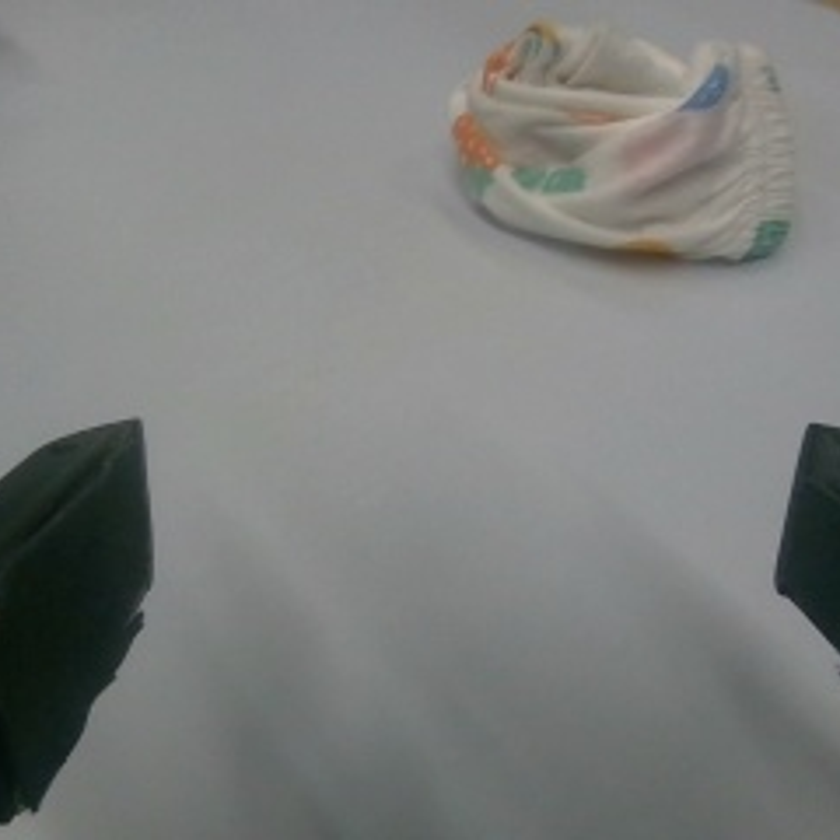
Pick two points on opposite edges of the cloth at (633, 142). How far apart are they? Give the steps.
Real size: about 10.1 cm
Edges: (457, 122), (791, 160)
Size in the image = sqrt((791 - 457)^2 + (160 - 122)^2) = 336 px
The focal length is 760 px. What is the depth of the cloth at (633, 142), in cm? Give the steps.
Distance = focal length * real size / size in the image = 760 * 10.1 / 336 = 22.8 cm
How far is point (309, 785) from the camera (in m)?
0.132
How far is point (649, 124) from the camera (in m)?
0.211
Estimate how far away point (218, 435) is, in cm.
18.5
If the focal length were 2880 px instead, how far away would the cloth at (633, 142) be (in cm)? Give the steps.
Distance = focal length * real size / size in the image = 2880 * 10.1 / 336 = 86.6 cm
